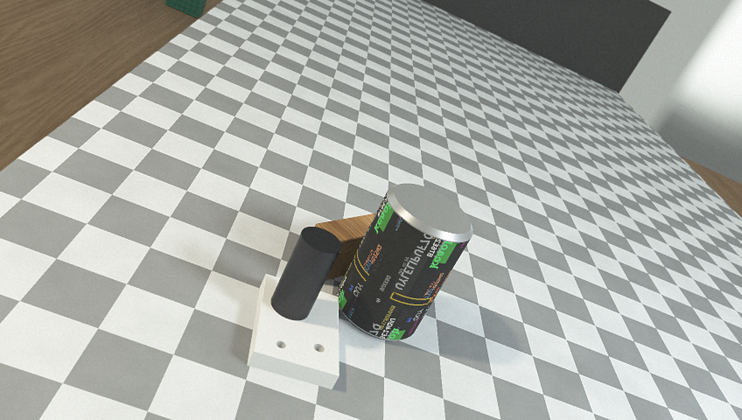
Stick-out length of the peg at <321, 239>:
0.063 m
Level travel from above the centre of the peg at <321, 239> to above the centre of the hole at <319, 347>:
0.043 m
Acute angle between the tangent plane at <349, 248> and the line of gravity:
0°
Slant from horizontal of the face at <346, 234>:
0°
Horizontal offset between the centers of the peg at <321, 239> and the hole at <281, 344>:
0.044 m
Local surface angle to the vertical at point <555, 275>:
90°
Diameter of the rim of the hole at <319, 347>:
0.008 m
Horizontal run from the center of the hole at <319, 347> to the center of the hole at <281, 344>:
0.029 m
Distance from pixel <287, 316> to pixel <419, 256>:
0.106 m
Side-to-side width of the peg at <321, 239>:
0.031 m
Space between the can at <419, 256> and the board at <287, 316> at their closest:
0.004 m
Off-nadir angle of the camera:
64°
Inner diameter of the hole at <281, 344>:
0.007 m
